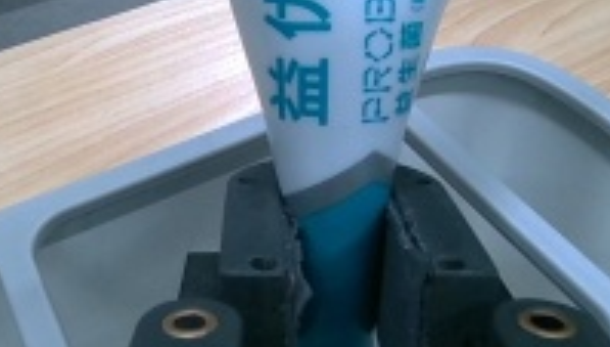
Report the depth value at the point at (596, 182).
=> The image puts the point at (596, 182) at a depth of 138 millimeters.
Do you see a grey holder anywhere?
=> yes
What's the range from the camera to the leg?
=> I don't see the leg anywhere in the frame.
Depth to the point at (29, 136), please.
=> The point at (29, 136) has a depth from the camera of 289 millimeters.
